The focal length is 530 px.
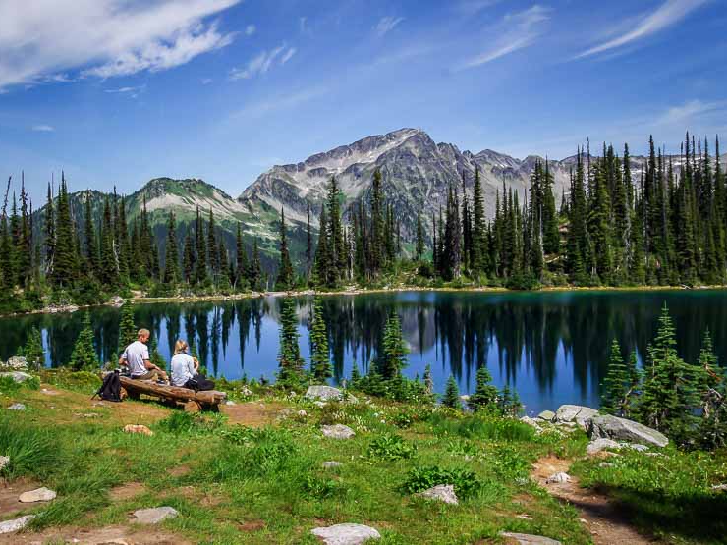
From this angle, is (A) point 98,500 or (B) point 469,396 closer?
(A) point 98,500

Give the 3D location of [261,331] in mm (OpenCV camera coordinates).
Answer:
(-13445, 7823, 69660)

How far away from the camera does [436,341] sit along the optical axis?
5903 centimetres

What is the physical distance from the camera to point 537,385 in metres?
38.0

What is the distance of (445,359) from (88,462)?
1664 inches

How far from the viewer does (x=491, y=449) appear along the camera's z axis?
13.5 metres

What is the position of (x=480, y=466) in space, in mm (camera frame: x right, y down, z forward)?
(2545, 4227, 11496)

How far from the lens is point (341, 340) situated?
58534mm

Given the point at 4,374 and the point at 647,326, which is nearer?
the point at 4,374

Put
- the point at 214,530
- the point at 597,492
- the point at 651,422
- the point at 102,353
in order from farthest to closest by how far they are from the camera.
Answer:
the point at 102,353 → the point at 651,422 → the point at 597,492 → the point at 214,530

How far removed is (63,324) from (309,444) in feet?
246

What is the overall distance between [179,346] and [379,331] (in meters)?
48.1

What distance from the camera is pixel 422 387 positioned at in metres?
31.0

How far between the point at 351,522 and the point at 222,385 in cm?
1812

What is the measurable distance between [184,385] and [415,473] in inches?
359

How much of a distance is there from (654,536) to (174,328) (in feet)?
226

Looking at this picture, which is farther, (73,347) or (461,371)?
(73,347)

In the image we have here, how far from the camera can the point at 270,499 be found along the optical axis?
28.0 ft

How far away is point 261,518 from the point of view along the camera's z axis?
7864mm

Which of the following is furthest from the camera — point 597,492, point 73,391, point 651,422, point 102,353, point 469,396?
point 102,353

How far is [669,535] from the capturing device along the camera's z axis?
8295 millimetres

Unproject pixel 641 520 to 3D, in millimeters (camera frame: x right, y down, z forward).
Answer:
(4666, 4186, 8942)

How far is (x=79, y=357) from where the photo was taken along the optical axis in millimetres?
35344
